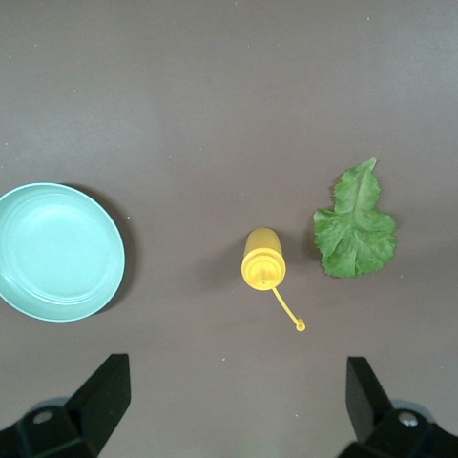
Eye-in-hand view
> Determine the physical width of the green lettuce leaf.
9.5 cm.
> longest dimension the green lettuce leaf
14.2 cm.
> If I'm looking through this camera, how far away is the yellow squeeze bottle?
38.7 cm.
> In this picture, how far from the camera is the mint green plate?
52.5 cm.
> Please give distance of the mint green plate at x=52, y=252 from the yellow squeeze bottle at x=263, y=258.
33.3 cm.
